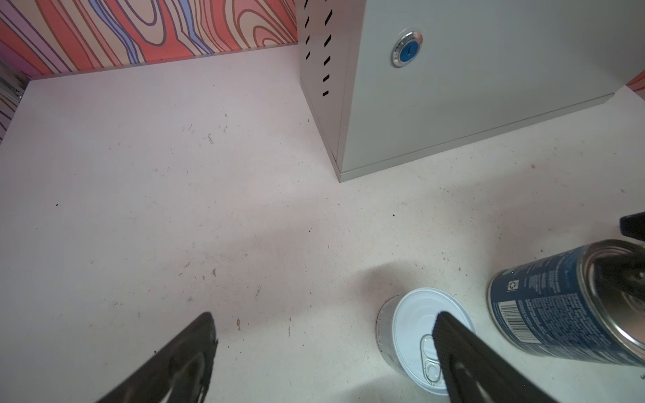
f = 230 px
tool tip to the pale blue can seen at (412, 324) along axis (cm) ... 6.8
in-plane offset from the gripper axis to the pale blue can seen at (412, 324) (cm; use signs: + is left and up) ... -7.9, -9.5
